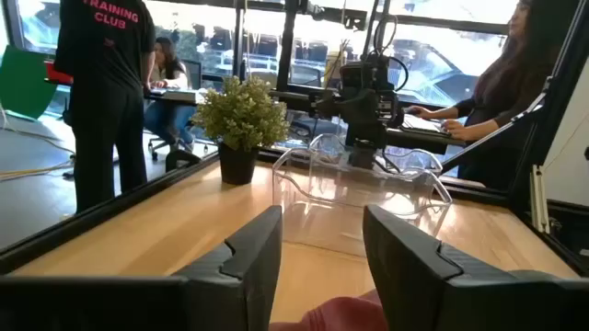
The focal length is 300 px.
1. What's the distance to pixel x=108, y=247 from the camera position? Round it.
15 in.
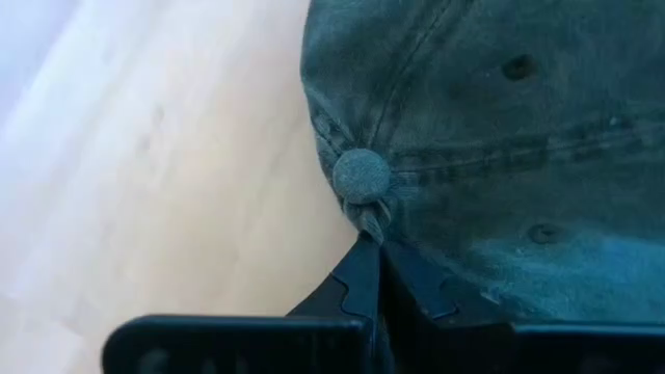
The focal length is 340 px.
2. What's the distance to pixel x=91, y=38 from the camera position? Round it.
7 in.
